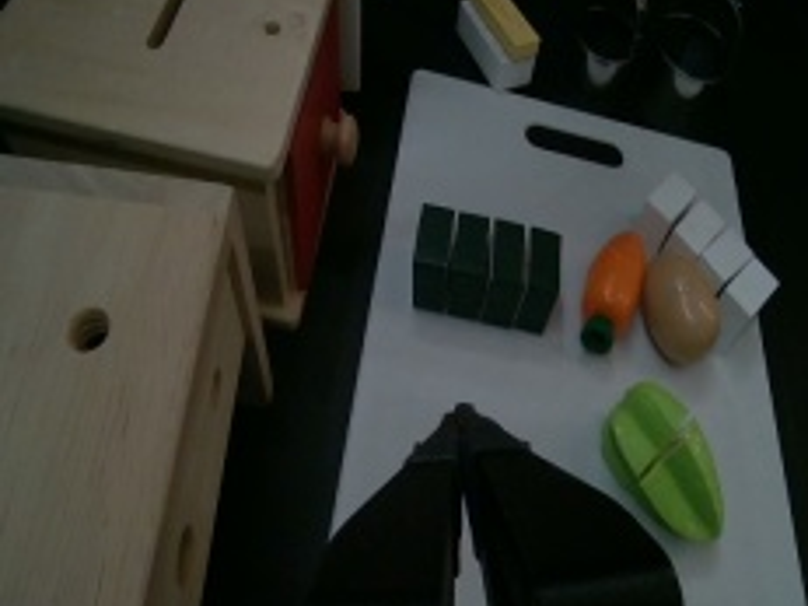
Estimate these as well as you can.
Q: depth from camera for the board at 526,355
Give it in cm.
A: 33.7 cm
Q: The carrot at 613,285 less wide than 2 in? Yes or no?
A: yes
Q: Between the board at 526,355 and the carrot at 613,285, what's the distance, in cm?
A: 6.0 cm
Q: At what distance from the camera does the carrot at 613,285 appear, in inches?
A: 12.8 in
